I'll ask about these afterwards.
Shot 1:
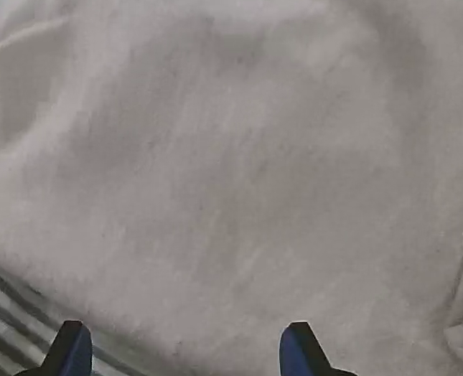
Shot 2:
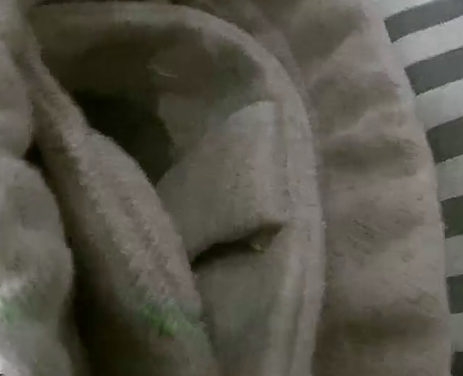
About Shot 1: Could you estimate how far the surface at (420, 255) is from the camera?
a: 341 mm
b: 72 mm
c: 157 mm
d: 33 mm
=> c
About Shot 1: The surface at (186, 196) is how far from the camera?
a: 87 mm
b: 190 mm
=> b
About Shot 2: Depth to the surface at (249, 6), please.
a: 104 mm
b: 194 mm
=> a
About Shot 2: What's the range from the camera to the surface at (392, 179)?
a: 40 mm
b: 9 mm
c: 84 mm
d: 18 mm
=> c
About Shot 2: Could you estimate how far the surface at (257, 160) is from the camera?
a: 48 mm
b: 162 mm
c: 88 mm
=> c
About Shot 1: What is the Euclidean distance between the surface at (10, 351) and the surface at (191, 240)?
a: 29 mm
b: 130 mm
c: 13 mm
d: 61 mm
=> b
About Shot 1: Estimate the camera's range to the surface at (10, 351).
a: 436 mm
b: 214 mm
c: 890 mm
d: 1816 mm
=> b
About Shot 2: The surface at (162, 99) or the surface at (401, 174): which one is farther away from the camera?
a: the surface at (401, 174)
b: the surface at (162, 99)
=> b
